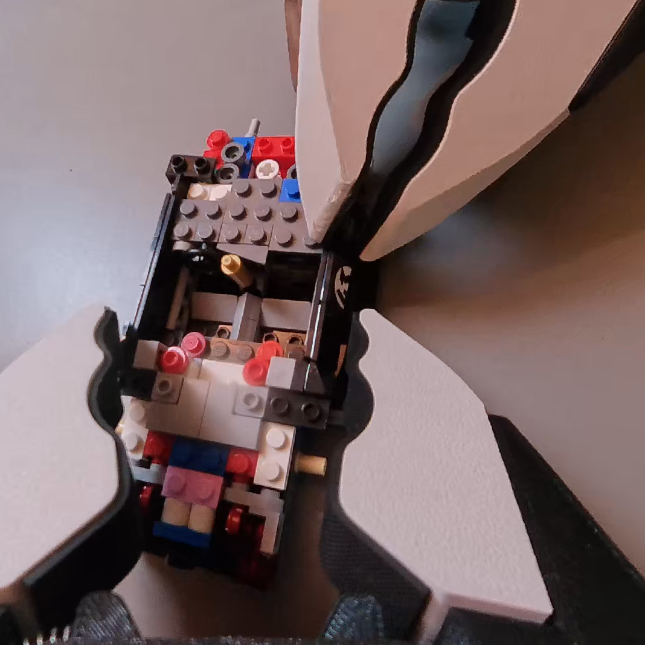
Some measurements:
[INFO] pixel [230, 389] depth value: 4.9 inches
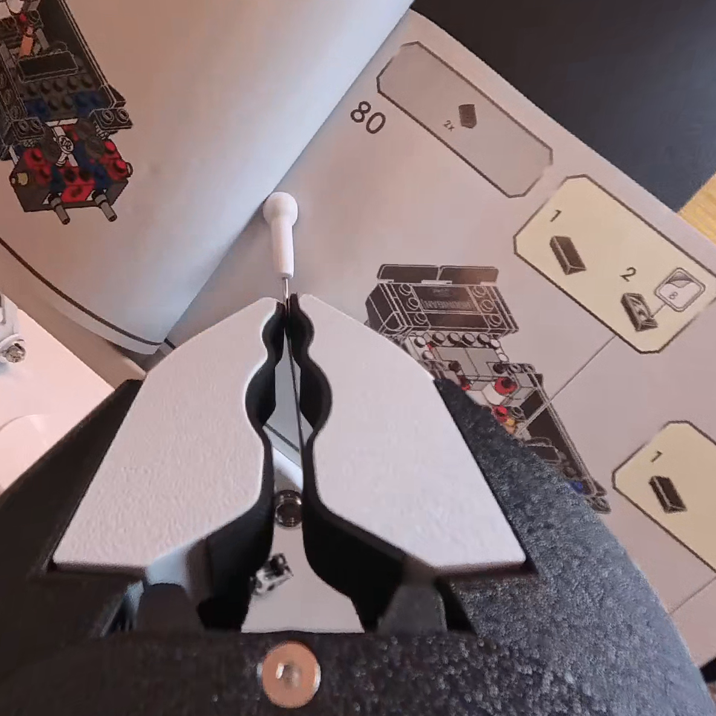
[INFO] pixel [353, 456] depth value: 3.2 inches
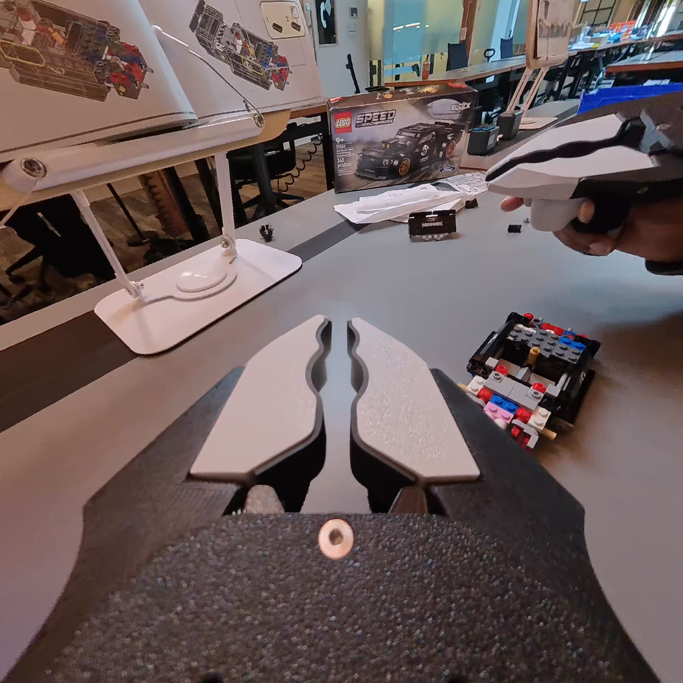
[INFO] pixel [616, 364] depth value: 8.9 inches
